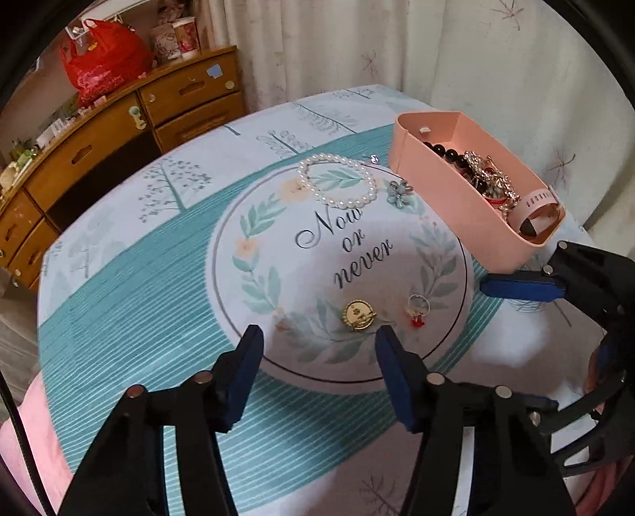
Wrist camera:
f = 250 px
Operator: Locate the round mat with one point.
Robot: 278,246
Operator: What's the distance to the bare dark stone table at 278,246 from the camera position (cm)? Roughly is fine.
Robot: not found
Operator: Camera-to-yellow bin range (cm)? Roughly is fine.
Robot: no yellow bin in view
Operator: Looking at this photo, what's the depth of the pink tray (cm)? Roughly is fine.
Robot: 16 cm
